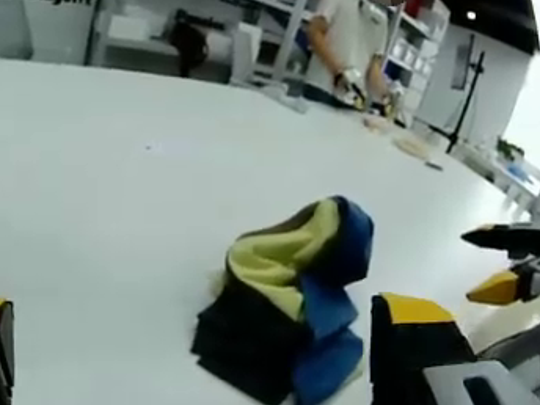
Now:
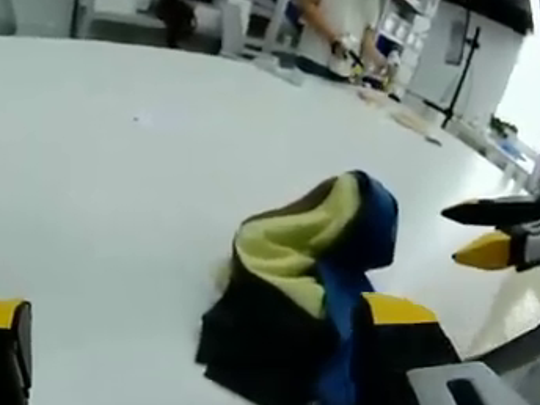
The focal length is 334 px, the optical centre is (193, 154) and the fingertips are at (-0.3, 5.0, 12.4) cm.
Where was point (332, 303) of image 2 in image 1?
[309, 309]
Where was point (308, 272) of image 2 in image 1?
[291, 282]
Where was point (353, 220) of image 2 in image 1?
[332, 239]
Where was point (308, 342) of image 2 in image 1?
[287, 341]
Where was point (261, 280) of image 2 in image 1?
[250, 287]
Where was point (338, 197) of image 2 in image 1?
[319, 219]
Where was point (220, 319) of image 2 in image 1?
[214, 319]
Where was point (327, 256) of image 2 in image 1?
[308, 270]
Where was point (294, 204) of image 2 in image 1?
[282, 224]
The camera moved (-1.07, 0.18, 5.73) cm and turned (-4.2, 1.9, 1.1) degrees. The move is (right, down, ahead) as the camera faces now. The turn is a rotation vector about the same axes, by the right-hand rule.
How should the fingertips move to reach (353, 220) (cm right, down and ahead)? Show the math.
Same point in image 1: (332, 239)
Lens distortion: too large to triangulate
Estimated depth ≈ 29.3 cm
Right of the camera ≈ 15.5 cm
Down from the camera ≈ 6.5 cm
Offset = (right, down, depth) - fingertips = (15.5, 6.5, 29.3) - (-0.3, 5.0, 12.4) = (15.8, 1.5, 16.9) cm
Between the fingers? no
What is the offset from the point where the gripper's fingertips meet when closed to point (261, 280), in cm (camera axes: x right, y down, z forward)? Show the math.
Same point in image 1: (250, 287)
Lens distortion: small
Without the rotation = (250, 287) rotated by (4.2, -1.9, -1.1) degrees = (240, 258)
Parallax in y = 258 - 280 = -22 px
Pixels from centre = 258 - 154 = 104 px
Depth = (focal length * move down - pixels from centre * move ahead) / parallax = (334 * 0.18 - 104 * 5.73) / (-22) = (60.12 - 595.92) / (-22) = -535.8 / (-22) = 24.4 cm
Right of the camera ≈ 5.3 cm
Down from the camera ≈ 9.9 cm
Offset = (right, down, depth) - fingertips = (5.3, 9.9, 24.4) - (-0.3, 5.0, 12.4) = (5.6, 4.9, 12.0) cm
Between the fingers? no
